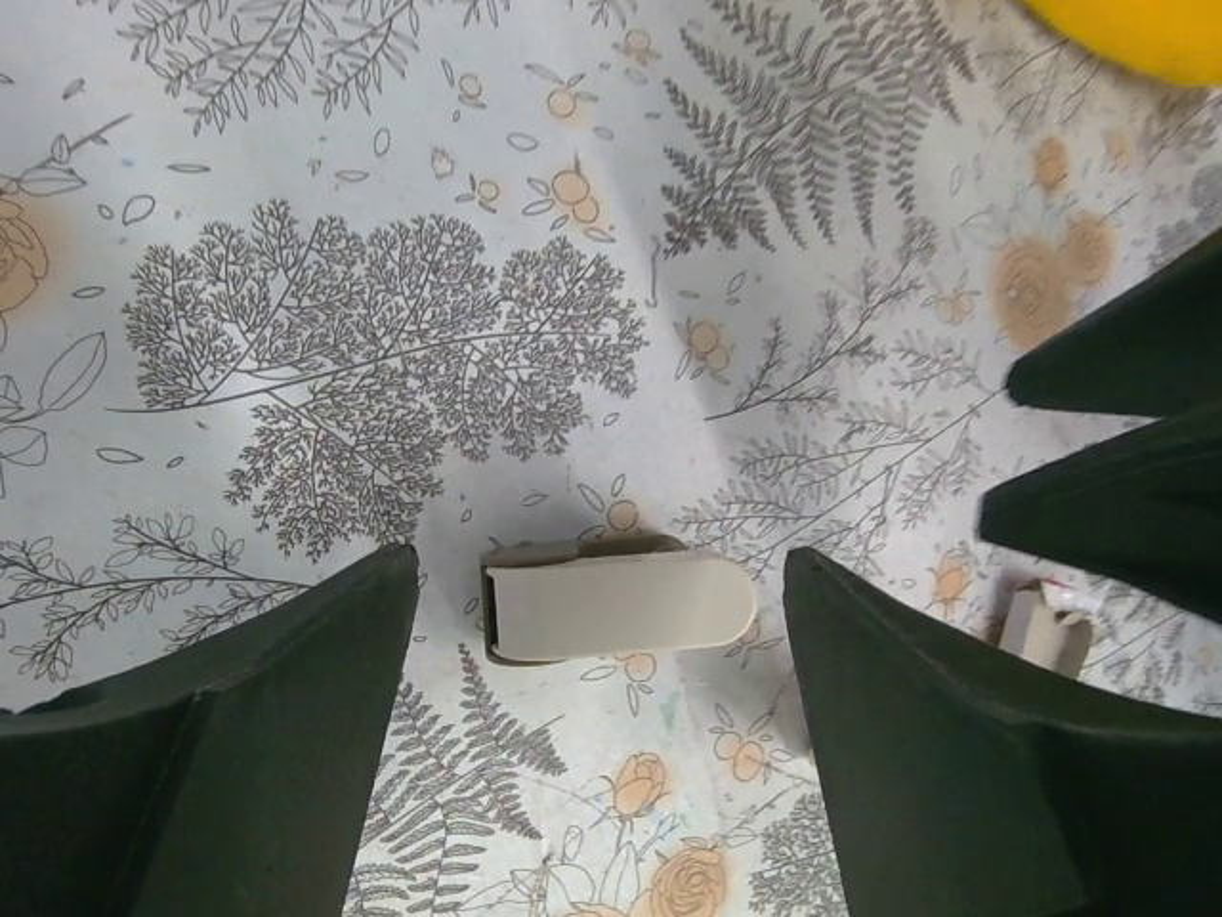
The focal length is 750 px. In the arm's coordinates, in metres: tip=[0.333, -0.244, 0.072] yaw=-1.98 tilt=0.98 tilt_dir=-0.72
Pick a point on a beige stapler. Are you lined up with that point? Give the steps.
Beige stapler: pixel (562, 600)
Where the gripper would land if lowered straight down: (509, 543)
Error right in the image ≈ 0.004 m
Error up in the image ≈ -0.011 m
Image right, in the arm's axes = (cos(yaw), sin(yaw)) = (cos(-1.98), sin(-1.98)) = (-0.398, -0.917)
Image up, in the arm's axes = (-sin(yaw), cos(yaw)) = (0.917, -0.398)
Move = error right * image right + error up * image up = 0.004 * (-0.398, -0.917) + (-0.011) * (0.917, -0.398) = (-0.012, 0.001) m
New position = tip + move = (0.333, -0.244) + (-0.012, 0.001) = (0.321, -0.243) m
Distance to move = sqrt((-0.012)^2 + 0.001^2) = 0.012 m
Lined up (within 0.02 m)? 0.012 < 0.02, so yes
